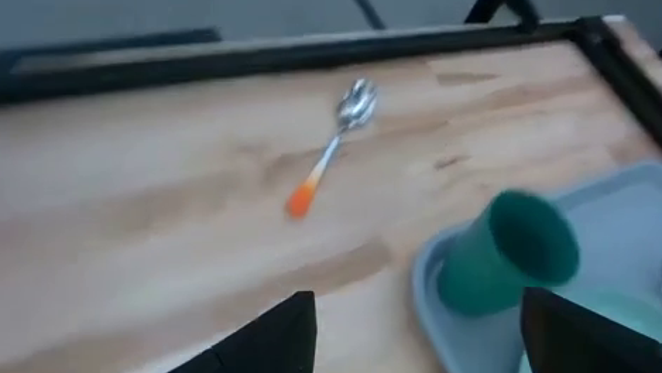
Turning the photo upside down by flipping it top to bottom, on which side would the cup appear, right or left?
right
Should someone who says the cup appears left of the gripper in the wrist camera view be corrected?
yes
